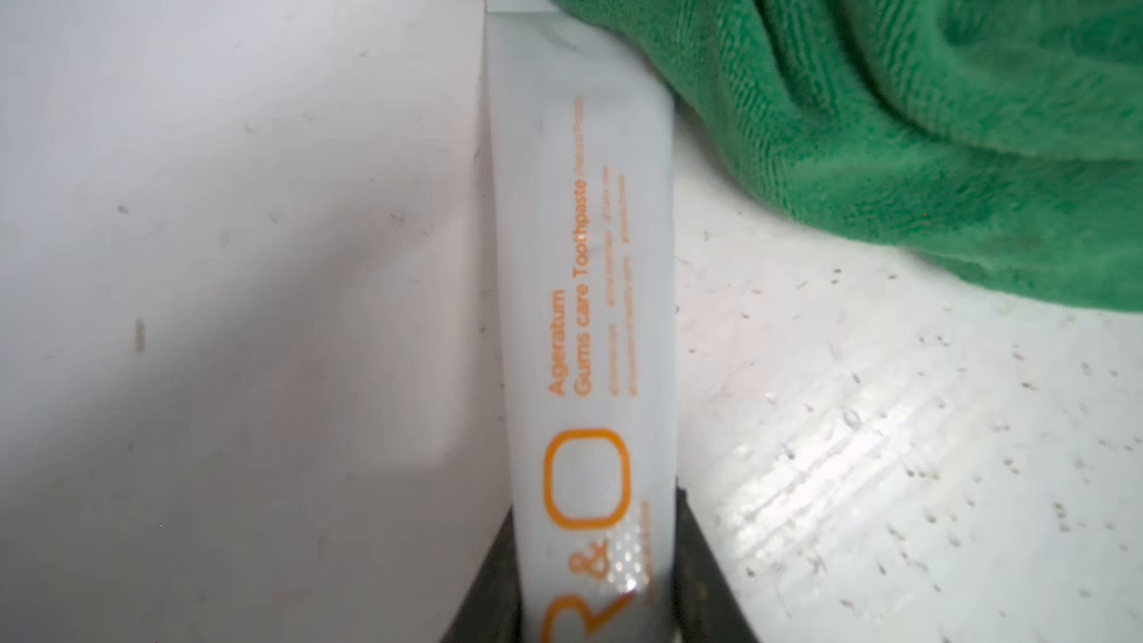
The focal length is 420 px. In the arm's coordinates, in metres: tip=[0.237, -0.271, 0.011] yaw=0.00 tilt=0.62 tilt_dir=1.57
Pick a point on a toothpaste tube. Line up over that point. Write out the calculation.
Toothpaste tube: at (579, 223)
Going straight down, the gripper lands at: (592, 506)
Gap right in the image ≈ -0.002 m
Gap up in the image ≈ 0.057 m
Image right, in the arm's axes = (cos(yaw), sin(yaw)) = (cos(0.00), sin(0.00)) = (1.000, 0.000)
Image up, in the arm's axes = (-sin(yaw), cos(yaw)) = (0.000, 1.000)
Move = gap right × image right + gap up × image up = -0.002 × (1.000, 0.000) + 0.057 × (0.000, 1.000) = (-0.002, 0.057) m
Target = tip + move = (0.237, -0.271) + (-0.002, 0.057) = (0.235, -0.214) m
Distance to move = √((-0.002)² + 0.057²) = 0.057 m
Lined up before the move (within 0.02 m)? 0.057 ≥ 0.02, so no
